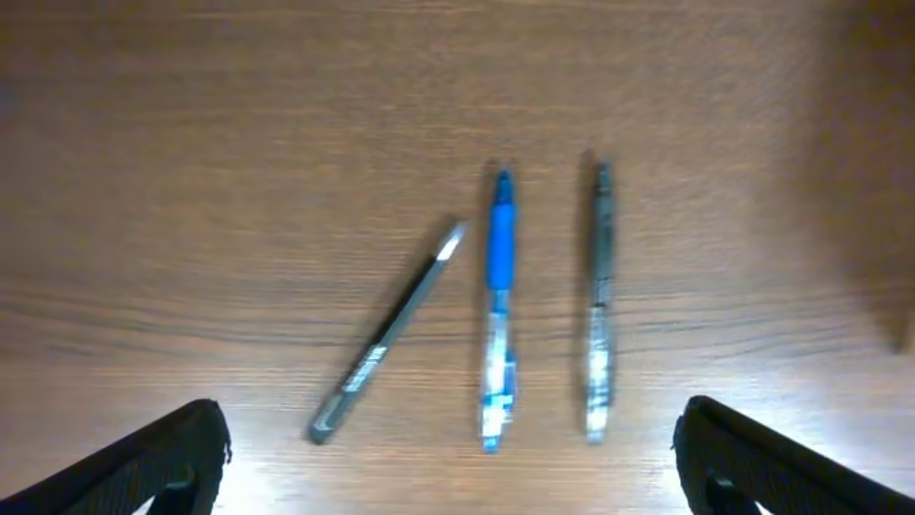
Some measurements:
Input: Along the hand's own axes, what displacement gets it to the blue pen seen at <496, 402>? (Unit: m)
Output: right: 0.020 meters, down: 0.098 meters and forward: 0.110 meters
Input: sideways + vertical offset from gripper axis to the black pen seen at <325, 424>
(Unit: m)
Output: left: 0.070 meters and down: 0.113 meters
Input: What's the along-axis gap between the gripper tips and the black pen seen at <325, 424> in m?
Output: about 0.110 meters
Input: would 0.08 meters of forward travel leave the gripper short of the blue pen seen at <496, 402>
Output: yes
